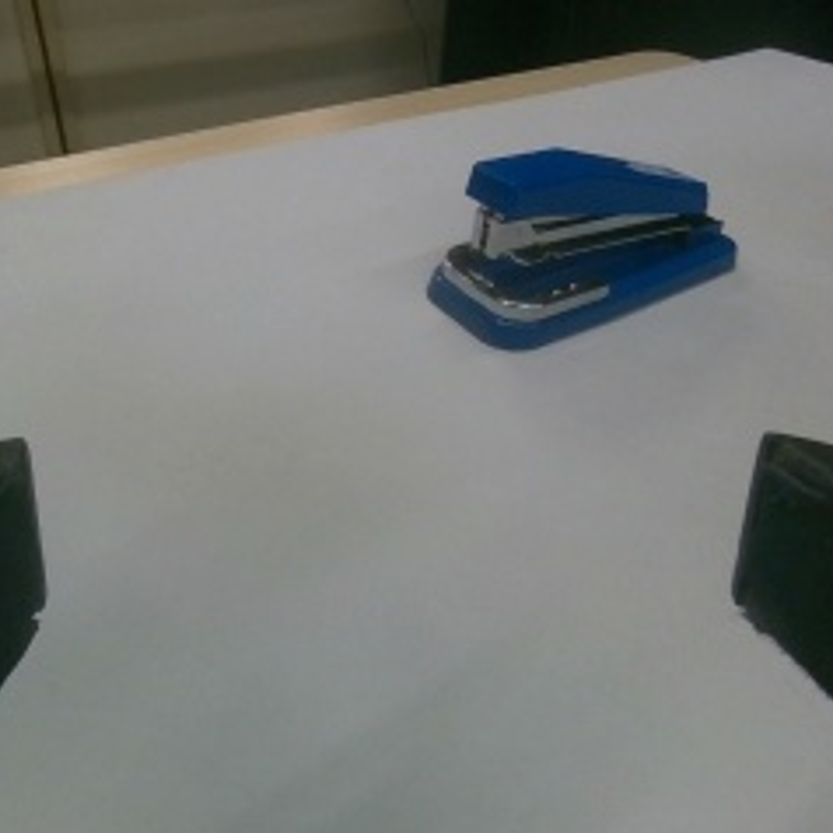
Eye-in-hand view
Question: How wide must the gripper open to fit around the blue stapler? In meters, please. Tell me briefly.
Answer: The estimated width of the blue stapler is 0.066 metres.

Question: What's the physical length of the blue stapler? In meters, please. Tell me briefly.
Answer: At full length, the blue stapler measures close to 0.113 metres.

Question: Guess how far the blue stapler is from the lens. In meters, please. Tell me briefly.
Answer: Seen from the camera, the blue stapler lies at a depth of 0.293 metres.

